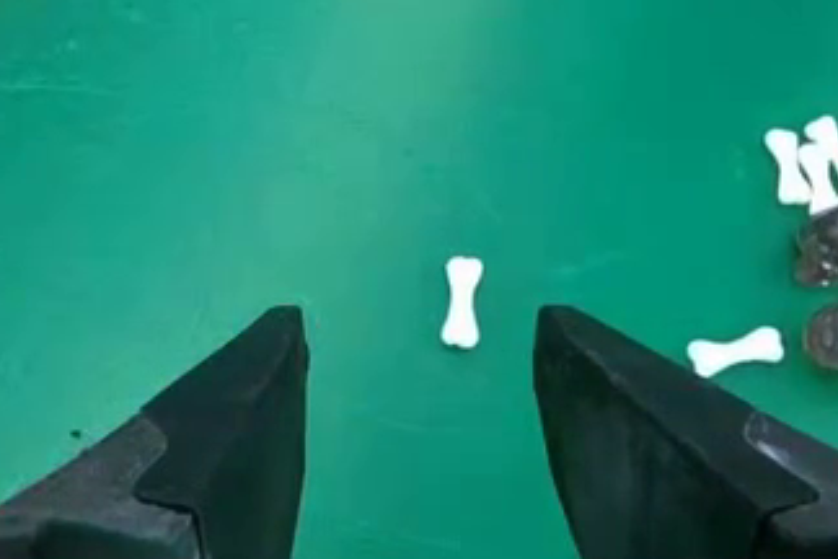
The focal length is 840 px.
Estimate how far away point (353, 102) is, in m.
0.263
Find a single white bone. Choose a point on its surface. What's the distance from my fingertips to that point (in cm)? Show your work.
Where the fingertips would meet: pixel (422, 345), depth ≈ 11.0 cm
Single white bone: pixel (464, 301), depth ≈ 22.9 cm
Forward = object depth - fingertip depth = 22.9 - 11.0 = 11.9 cm
Right of the fingertips ≈ 2.3 cm
Down from the fingertips ≈ 0.9 cm
Distance = √(forward² + right² + down²) = √(11.9² + 2.3² + 0.9²) = 12.2 cm
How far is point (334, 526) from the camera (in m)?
0.198
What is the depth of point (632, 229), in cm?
24.6
